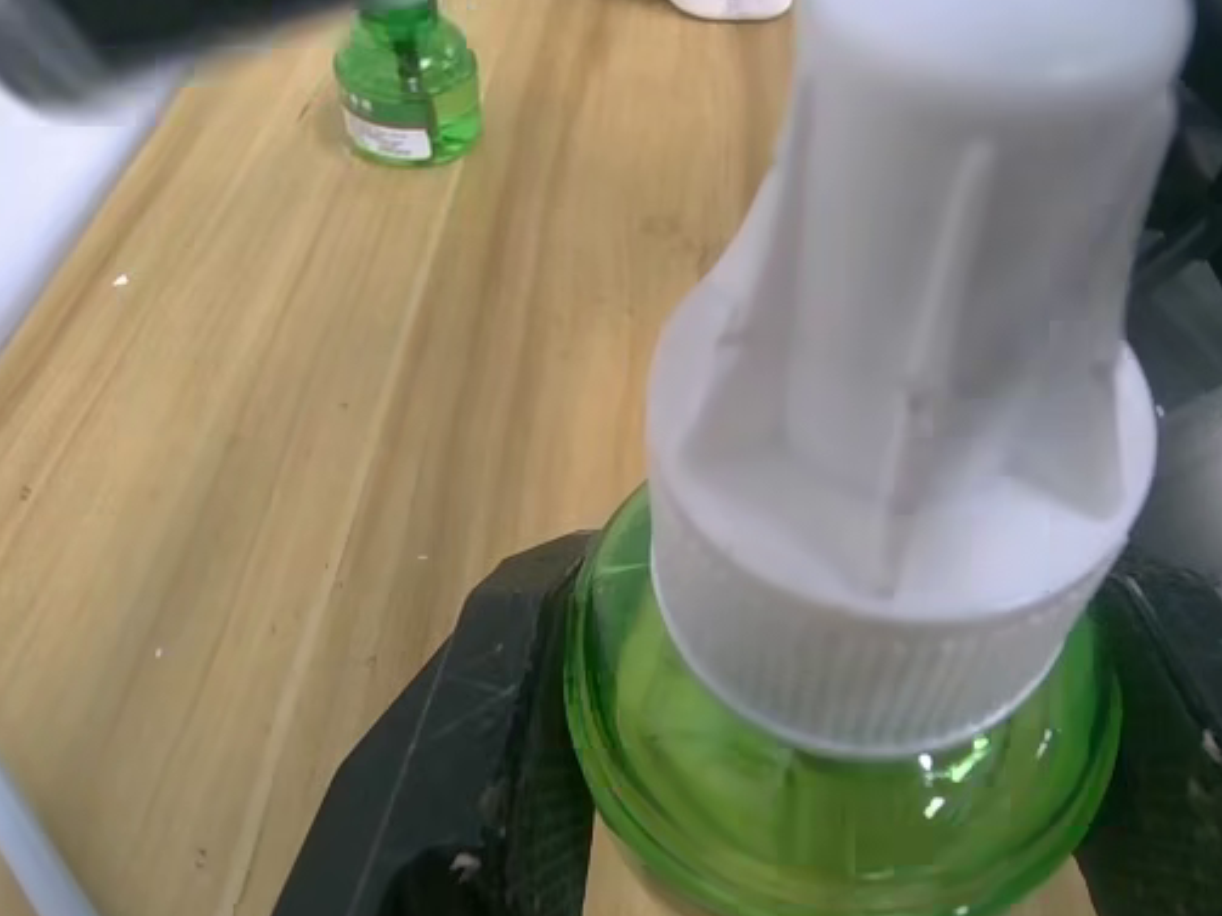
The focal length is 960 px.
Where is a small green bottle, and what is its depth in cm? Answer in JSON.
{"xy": [406, 69], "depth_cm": 28.8}
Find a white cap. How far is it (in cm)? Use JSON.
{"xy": [897, 543], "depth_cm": 5.5}
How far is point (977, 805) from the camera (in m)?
0.066
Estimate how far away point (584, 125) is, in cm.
33.1
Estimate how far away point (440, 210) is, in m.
0.297
